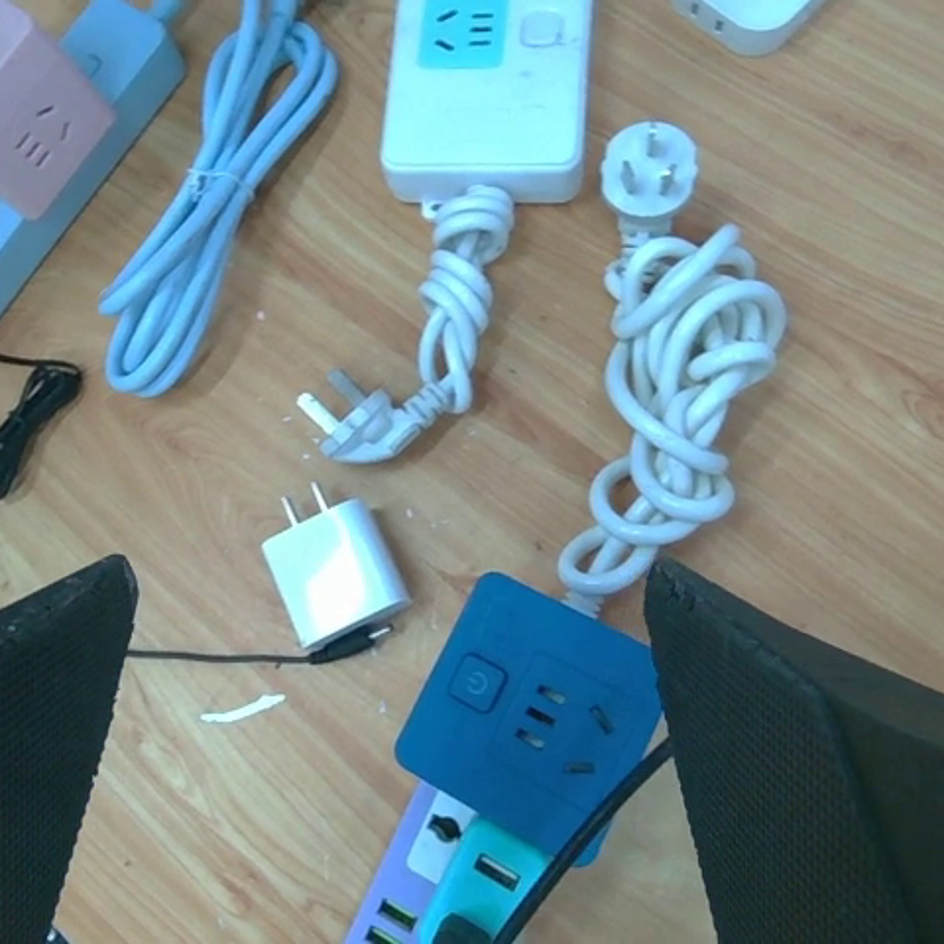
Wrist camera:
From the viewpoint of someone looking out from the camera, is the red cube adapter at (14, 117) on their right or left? left
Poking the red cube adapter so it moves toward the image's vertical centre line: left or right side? left
